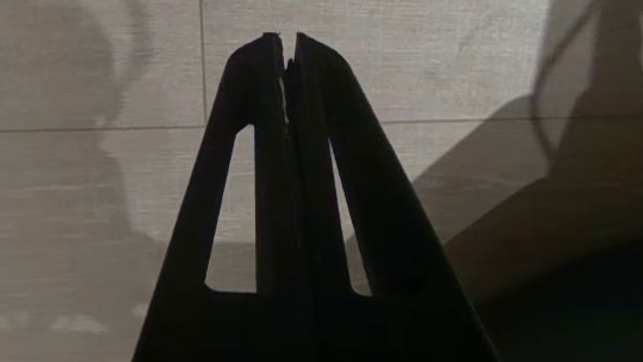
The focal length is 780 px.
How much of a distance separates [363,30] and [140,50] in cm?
13.1

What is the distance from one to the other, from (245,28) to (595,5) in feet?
0.663

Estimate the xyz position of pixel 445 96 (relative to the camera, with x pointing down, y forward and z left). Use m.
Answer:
(-0.053, 0.480, -0.073)

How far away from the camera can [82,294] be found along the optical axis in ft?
1.703

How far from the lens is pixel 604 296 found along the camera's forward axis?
0.498 m

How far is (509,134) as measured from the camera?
0.497 m

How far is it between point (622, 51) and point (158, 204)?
0.295m

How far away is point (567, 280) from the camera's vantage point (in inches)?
20.69

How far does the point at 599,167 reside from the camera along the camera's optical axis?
20.26 inches

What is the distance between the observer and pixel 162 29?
0.440m

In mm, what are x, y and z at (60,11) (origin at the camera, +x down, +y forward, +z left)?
(-98, 427, 151)

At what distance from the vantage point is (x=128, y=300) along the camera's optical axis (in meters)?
0.526

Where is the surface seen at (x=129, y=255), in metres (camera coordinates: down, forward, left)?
(0.048, 0.509, 0.127)

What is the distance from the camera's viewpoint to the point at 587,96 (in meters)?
0.490

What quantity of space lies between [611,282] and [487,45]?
0.166m

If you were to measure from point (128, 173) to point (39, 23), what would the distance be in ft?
0.358

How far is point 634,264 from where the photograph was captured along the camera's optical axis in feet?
1.727
